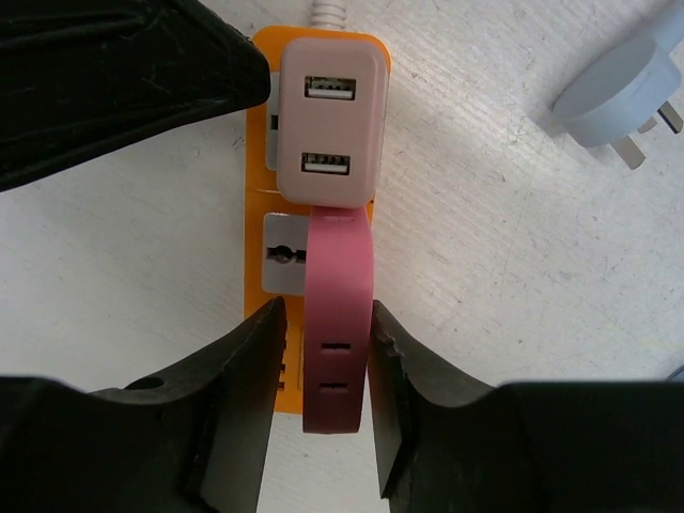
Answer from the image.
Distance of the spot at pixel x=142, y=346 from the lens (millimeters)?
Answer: 222 millimeters
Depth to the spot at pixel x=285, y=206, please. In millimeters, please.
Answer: 158 millimeters
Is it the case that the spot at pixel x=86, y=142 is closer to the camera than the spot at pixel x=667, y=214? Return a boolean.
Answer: True
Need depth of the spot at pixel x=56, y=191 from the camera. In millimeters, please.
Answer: 193 millimeters
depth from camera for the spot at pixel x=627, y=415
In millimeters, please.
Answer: 33 millimeters
